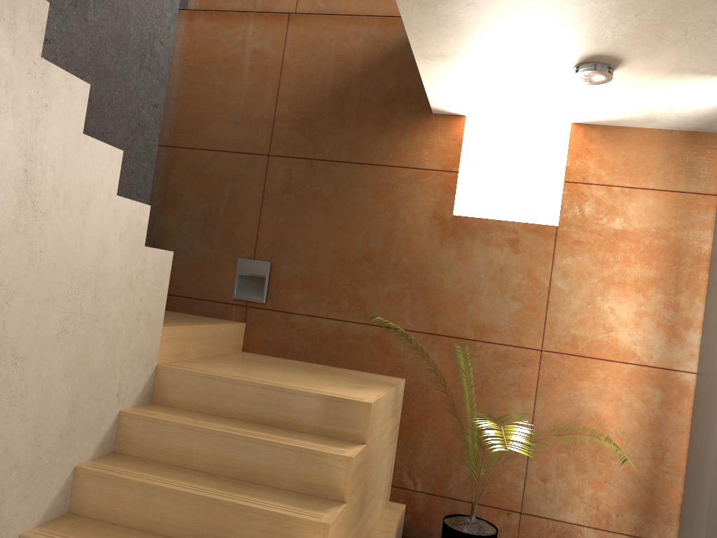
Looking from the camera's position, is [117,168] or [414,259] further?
[414,259]

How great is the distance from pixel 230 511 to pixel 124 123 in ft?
8.17

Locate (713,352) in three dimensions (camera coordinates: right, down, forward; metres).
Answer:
(1.78, 0.42, 3.12)

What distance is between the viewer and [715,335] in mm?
3125

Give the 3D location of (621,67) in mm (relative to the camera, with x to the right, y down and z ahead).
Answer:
(1151, -882, 2719)

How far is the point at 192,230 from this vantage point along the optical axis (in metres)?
4.05

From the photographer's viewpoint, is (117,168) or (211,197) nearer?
(117,168)

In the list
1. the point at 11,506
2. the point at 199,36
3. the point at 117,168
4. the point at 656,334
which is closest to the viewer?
the point at 11,506

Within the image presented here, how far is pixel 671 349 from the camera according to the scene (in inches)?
133

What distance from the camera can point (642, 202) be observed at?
136 inches

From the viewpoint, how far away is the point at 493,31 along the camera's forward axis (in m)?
2.54

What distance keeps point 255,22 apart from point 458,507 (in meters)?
3.26

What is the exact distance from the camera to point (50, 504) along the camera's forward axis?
2.33 metres

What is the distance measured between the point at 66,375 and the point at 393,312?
6.27 feet

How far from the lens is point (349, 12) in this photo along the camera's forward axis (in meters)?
4.02

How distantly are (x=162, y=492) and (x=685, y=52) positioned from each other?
2.68m

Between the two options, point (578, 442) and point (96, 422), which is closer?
point (96, 422)

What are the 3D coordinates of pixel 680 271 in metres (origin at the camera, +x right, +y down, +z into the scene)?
(1.76, 0.01, 3.39)

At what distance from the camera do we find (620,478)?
3.38 metres

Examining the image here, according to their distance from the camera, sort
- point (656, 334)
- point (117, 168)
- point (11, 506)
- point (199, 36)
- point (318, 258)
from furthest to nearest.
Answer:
point (199, 36)
point (318, 258)
point (656, 334)
point (117, 168)
point (11, 506)

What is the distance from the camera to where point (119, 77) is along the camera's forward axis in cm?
366

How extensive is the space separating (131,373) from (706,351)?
2849mm

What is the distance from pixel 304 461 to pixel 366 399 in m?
0.42
